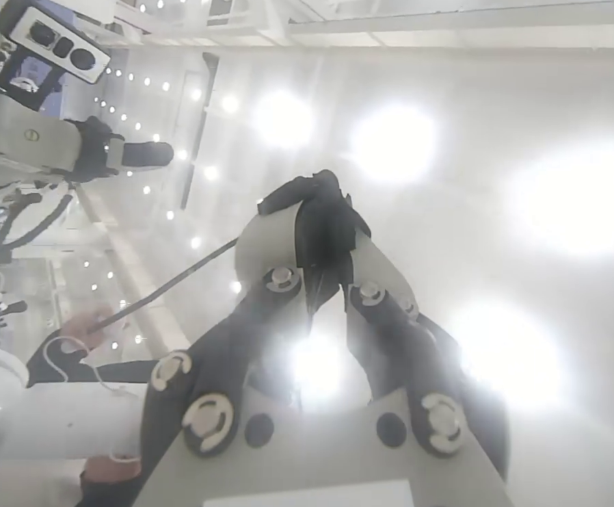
Tell me if point x=308, y=22 is farther away than point x=524, y=5.
[A] No
[B] Yes

B

How far into the scene is point x=418, y=278, counting from the camera?
[A] 398 cm
[B] 808 cm

A

Of point x=452, y=78 and point x=532, y=64, which sits deeper in the scene?
[A] point x=452, y=78
[B] point x=532, y=64

A

Find the distance between point x=524, y=5 and point x=452, y=78.
[A] 95 cm
[B] 163 cm

A

Guess how far point x=558, y=327 is from the lens.
[A] 152 cm
[B] 332 cm

B

Range to point x=166, y=188?
[A] 1118 cm
[B] 655 cm

B

Between point x=166, y=188 and point x=308, y=22, how far is it?
[A] 204 cm
[B] 429 cm

B

